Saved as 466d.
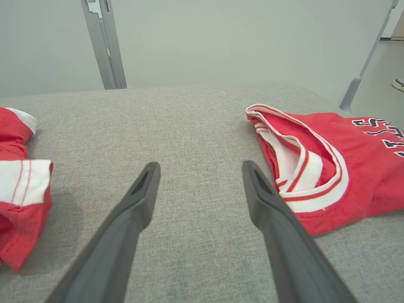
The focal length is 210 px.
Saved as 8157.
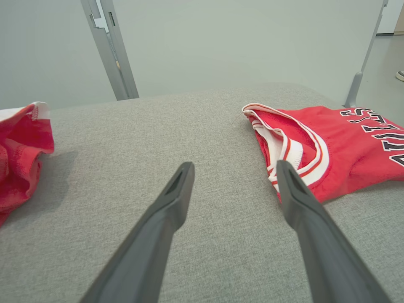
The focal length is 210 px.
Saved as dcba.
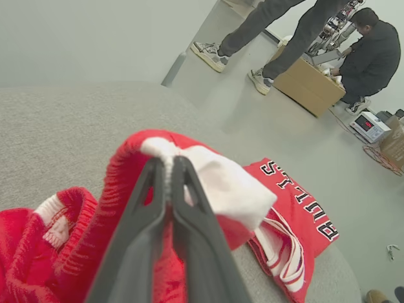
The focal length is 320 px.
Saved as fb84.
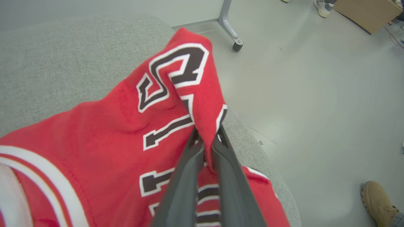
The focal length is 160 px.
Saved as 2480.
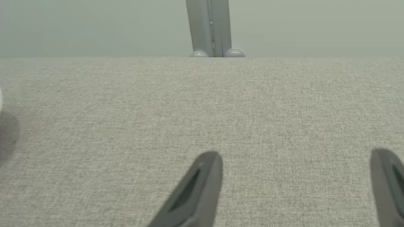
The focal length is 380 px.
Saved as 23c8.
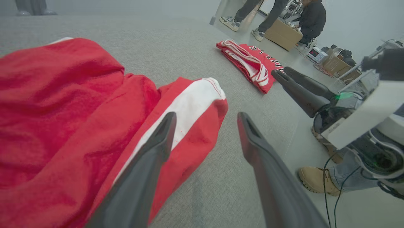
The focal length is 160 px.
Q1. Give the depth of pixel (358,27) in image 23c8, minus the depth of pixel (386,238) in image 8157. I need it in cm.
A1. 251.9 cm.

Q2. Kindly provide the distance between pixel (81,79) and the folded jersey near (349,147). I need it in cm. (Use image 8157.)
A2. 74.8 cm.

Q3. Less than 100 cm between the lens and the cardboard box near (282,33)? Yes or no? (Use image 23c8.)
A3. No.

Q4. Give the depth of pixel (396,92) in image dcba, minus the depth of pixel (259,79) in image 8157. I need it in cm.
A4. 277.6 cm.

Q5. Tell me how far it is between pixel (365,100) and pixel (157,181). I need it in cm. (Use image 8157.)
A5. 154.8 cm.

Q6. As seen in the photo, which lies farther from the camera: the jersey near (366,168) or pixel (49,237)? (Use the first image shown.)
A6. The jersey near (366,168).

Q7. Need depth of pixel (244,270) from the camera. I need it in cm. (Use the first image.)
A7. 15.3 cm.

